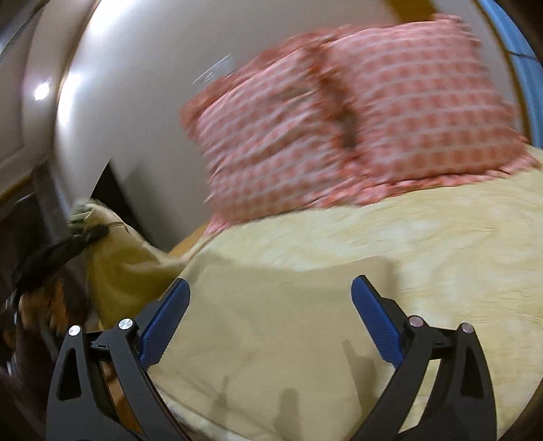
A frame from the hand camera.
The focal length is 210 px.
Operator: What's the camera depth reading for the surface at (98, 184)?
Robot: 88.1 cm
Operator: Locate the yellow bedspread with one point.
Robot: (373, 271)
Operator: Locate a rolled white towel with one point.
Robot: no rolled white towel visible
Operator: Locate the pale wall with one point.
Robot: (136, 85)
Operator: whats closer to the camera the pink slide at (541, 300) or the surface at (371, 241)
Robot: pink slide not found
